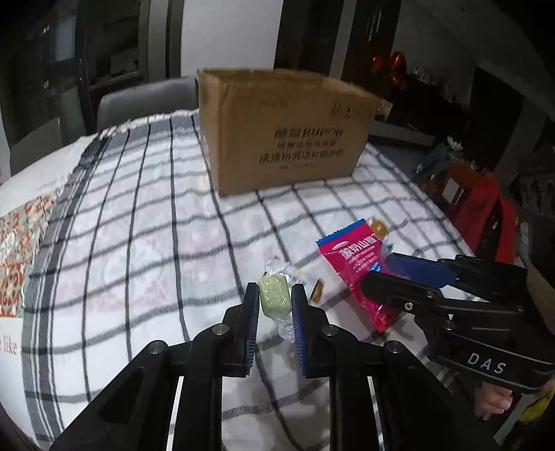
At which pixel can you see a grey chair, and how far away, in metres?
[145,101], 0.490 metres

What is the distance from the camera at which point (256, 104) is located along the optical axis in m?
0.189

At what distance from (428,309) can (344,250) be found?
0.235 ft

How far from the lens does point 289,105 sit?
0.204 metres

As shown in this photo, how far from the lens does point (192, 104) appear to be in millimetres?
553

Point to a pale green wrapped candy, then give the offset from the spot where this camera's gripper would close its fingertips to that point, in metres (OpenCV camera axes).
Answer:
[274,297], offset (0.000, -0.001, -0.014)

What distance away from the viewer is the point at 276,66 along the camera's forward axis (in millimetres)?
2684

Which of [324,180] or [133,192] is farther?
[324,180]

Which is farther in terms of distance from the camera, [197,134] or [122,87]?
[122,87]

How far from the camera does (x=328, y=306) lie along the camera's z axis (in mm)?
194

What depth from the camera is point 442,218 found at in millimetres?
317

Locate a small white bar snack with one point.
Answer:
(305, 279)

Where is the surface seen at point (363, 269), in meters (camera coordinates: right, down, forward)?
(0.059, 0.022, 0.133)

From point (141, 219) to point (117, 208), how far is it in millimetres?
57

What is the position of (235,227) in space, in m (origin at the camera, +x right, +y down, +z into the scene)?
(-0.046, -0.010, 0.246)

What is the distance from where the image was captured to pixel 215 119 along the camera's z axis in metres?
0.196

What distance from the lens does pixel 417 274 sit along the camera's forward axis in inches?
5.17

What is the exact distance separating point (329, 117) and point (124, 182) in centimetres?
32.8

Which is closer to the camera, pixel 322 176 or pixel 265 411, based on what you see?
pixel 265 411

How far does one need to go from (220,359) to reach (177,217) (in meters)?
0.216
